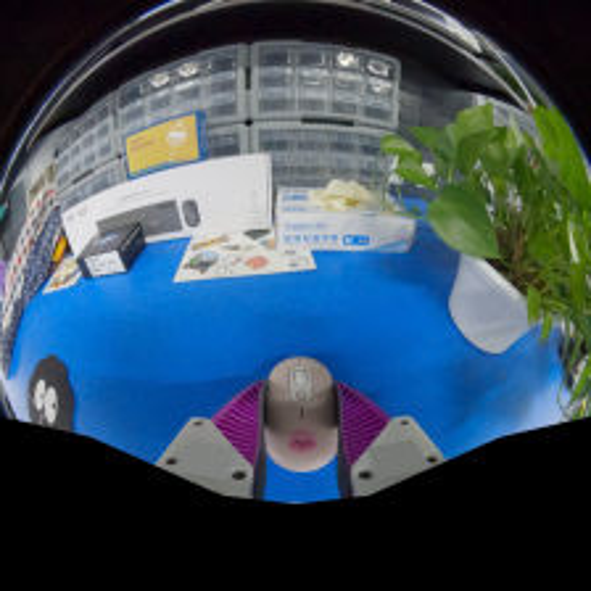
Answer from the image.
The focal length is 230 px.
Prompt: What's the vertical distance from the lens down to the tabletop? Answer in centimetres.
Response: 20.1 centimeters

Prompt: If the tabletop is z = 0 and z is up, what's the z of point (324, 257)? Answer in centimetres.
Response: 0.0 centimeters

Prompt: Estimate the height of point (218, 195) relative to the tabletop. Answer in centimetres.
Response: 8.0 centimeters

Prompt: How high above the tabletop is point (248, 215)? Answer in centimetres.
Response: 3.4 centimeters

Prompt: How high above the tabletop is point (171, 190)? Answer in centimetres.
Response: 10.3 centimeters

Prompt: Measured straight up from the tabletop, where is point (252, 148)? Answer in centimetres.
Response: 14.7 centimeters

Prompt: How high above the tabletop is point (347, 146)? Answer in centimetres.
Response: 15.1 centimeters

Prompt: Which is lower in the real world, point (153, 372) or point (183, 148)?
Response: Point (153, 372)

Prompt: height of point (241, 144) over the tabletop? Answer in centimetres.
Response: 15.8 centimeters

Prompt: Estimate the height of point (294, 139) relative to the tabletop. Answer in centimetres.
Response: 16.1 centimeters

